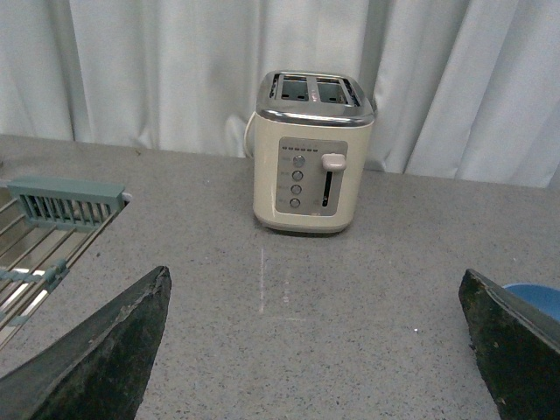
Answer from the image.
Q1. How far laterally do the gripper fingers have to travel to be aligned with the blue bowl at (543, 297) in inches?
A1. right 10.8 in

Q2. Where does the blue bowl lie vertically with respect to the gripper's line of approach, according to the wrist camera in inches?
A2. down 7.7 in

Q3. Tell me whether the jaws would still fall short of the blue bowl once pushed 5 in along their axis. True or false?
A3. true

